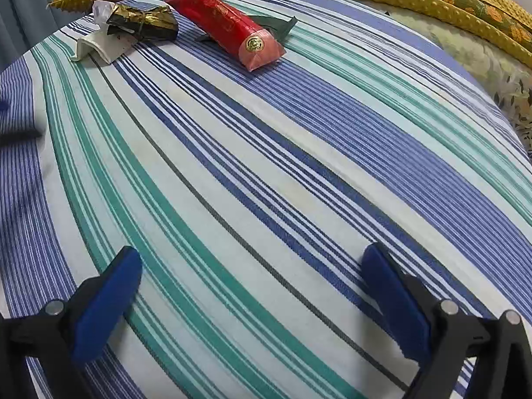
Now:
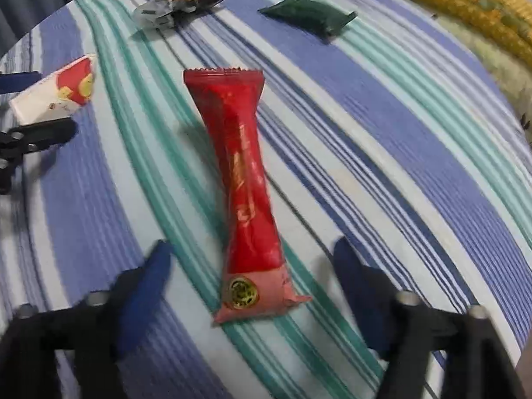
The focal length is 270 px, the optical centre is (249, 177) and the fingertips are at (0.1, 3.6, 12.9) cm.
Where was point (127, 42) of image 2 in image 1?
[72, 84]
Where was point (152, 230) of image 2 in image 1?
[88, 269]
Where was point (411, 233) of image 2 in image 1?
[382, 240]
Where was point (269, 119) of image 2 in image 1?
[205, 141]
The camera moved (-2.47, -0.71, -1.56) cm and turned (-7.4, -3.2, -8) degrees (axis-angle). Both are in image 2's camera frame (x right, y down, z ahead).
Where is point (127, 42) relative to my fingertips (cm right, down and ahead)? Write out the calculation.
Same point in image 1: (72, 84)
Lens distortion: too large to triangulate
Depth ≈ 21.0 cm
Right of the camera ≈ -11.3 cm
Down from the camera ≈ -12.7 cm
From the fingertips = (right, down, depth) − fingertips = (-11.3, -12.7, 21.0) − (0.1, 3.6, 12.9) = (-11.4, -16.3, 8.1) cm
Between the fingers? no
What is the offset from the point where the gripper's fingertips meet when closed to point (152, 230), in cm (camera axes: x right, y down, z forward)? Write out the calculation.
Same point in image 1: (88, 269)
Lens distortion: too large to triangulate
Depth ≈ 12.9 cm
Right of the camera ≈ -4.9 cm
Down from the camera ≈ 2.7 cm
From the fingertips = (right, down, depth) − fingertips = (-4.9, 2.7, 12.9) − (0.1, 3.6, 12.9) = (-5.0, -0.9, 0.0) cm
Between the fingers? no
